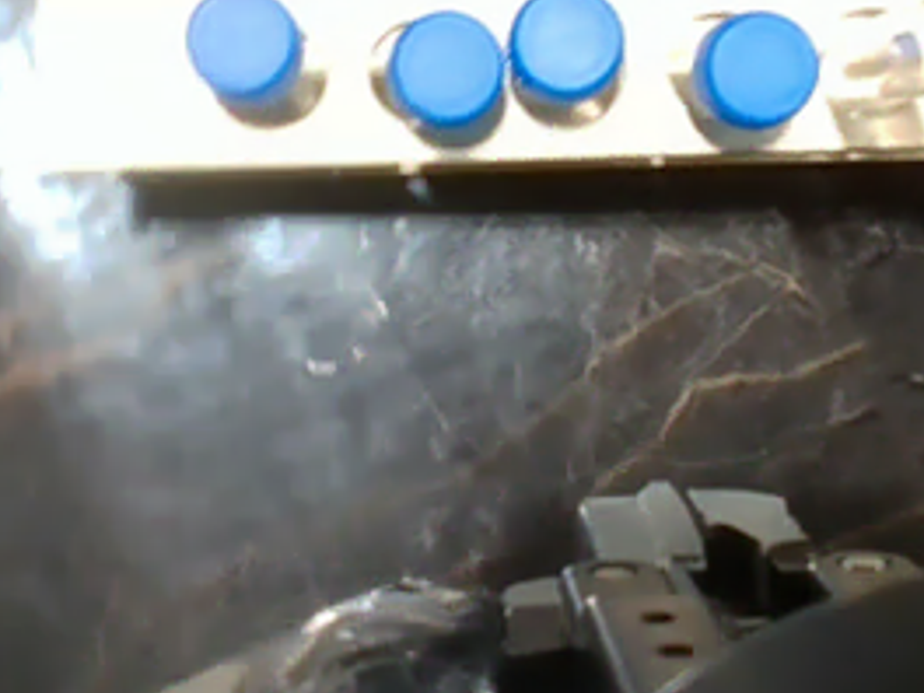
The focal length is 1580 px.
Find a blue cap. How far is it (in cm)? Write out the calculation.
Position in the image: (754, 54)
Edges: (694, 70), (817, 70)
Span in pixels = 817 − 694 = 123 px
True span ≈ 2.1 cm
Distance from the camera = focal length × true span / span in pixels = 1580 × 2.1 / 123 = 27.0 cm
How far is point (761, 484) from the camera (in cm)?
38.3
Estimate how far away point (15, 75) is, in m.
0.39
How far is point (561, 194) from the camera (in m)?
0.39
